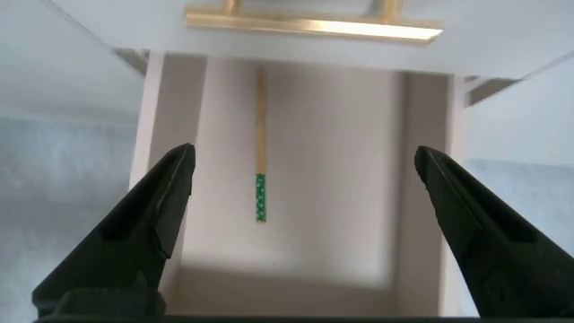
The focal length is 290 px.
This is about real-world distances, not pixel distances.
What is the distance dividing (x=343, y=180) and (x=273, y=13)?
0.303 metres

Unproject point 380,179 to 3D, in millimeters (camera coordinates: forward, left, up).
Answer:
(447, -145, -30)

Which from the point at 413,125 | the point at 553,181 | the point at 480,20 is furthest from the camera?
the point at 553,181

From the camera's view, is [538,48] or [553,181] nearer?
[538,48]

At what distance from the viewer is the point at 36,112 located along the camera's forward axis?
597mm

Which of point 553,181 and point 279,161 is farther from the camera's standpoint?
point 553,181

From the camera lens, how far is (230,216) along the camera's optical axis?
45.2 cm

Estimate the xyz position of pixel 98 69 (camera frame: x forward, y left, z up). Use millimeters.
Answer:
(331, 213, 103)

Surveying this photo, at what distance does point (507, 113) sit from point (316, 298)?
14.07 inches

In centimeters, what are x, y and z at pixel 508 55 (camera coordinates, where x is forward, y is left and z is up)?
(23.4, -17.9, 8.4)

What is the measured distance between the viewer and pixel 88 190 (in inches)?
32.88

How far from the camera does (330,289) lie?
42.5 cm

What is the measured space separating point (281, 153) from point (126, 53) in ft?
0.823

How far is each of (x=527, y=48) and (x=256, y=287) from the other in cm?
41.3

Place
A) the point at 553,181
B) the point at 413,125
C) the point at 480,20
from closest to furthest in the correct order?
1. the point at 480,20
2. the point at 413,125
3. the point at 553,181

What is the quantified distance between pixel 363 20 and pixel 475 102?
0.229m

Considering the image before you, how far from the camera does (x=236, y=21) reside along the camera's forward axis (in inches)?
8.16

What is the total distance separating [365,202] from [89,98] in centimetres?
45.5

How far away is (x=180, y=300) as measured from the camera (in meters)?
0.428

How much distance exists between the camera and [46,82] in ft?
1.296

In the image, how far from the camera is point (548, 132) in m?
0.443

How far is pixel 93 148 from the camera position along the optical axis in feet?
2.779
